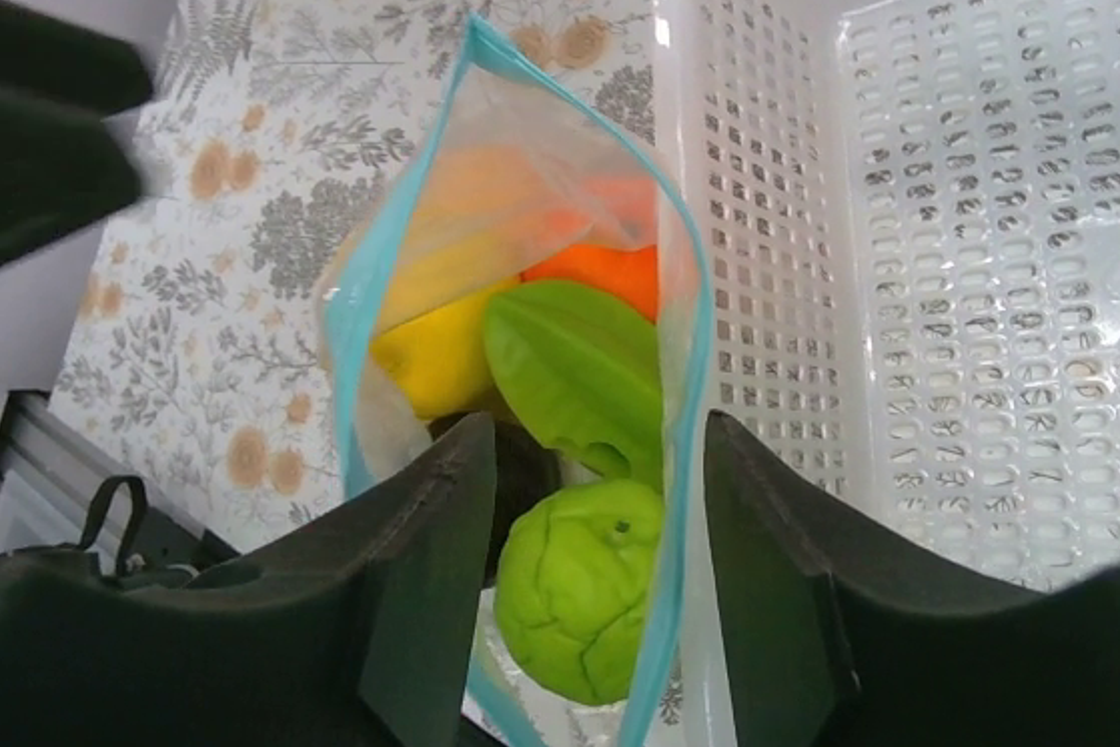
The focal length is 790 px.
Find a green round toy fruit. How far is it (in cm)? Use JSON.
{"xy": [576, 565], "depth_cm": 23.5}
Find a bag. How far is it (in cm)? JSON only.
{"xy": [481, 205], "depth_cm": 26.6}
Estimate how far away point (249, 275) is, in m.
0.532
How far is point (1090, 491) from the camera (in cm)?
27.2
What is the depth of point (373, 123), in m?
0.493
